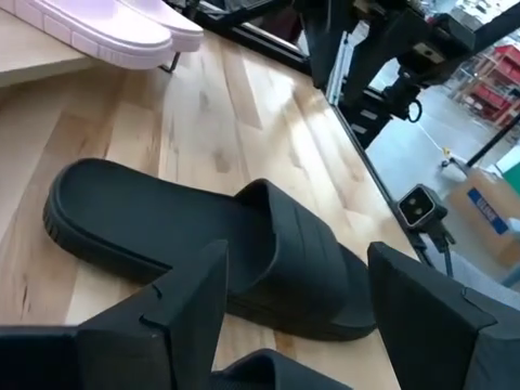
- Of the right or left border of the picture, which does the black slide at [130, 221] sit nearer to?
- left
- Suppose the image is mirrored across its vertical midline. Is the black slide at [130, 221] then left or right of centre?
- right
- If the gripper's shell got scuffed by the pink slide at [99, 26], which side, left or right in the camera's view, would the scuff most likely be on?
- left
